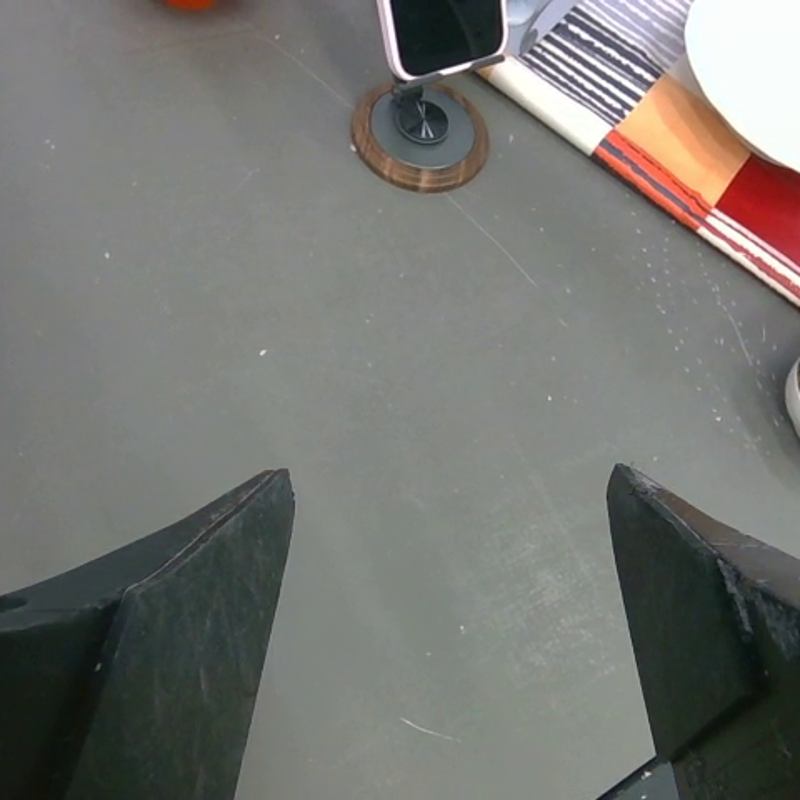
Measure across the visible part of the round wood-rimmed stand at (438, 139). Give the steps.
Actual span ≈ 9.2 cm
Opposite edges: (351, 136), (486, 141)
Span in the image = √((486 - 351)² + (141 - 136)²) = 135 px
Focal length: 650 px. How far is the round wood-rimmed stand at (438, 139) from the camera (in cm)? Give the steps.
Depth = focal length × actual span / span in the image = 650 × 9.2 / 135 = 44.3 cm
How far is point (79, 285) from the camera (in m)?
0.361
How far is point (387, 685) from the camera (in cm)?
31.8
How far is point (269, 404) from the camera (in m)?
0.357
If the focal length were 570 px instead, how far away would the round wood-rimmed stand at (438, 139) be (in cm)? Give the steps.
Depth = focal length × actual span / span in the image = 570 × 9.2 / 135 = 38.8 cm
